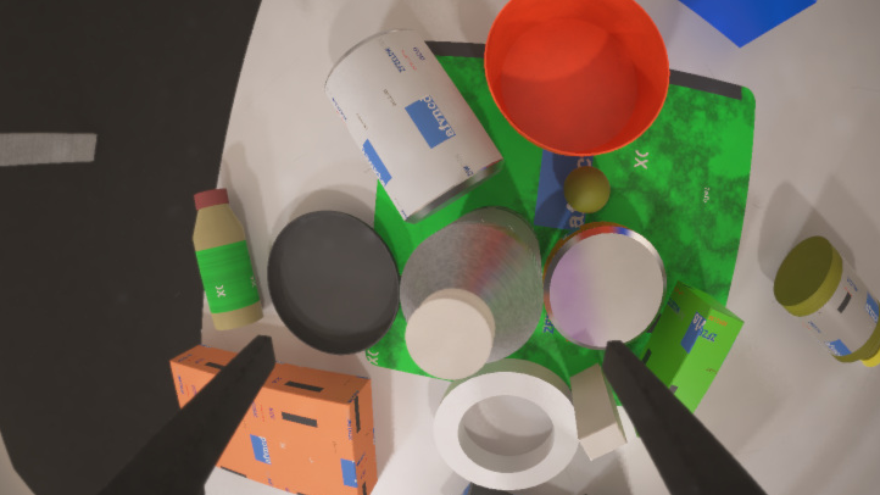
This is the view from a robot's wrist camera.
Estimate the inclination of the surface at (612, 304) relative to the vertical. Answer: 90 degrees
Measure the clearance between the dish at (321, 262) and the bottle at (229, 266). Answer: 1.4 centimetres
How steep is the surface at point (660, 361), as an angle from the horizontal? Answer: 90 degrees
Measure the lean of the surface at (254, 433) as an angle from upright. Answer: 90 degrees
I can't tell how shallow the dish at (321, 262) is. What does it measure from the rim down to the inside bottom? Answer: 1.3 centimetres
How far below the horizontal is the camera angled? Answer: 74 degrees
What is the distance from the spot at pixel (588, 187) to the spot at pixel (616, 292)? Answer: 7.0 centimetres
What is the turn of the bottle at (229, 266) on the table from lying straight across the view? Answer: 79 degrees
